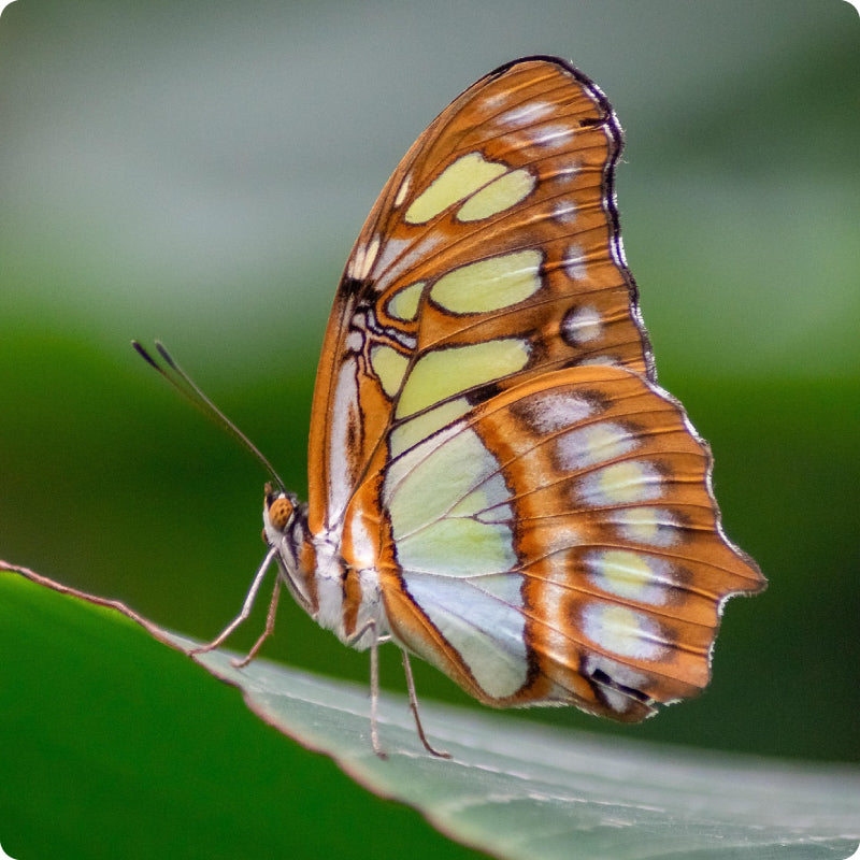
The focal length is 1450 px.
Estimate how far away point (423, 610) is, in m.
0.134
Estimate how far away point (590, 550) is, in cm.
13.5
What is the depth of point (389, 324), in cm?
13.1
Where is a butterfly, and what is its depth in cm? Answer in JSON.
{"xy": [507, 427], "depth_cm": 13.4}
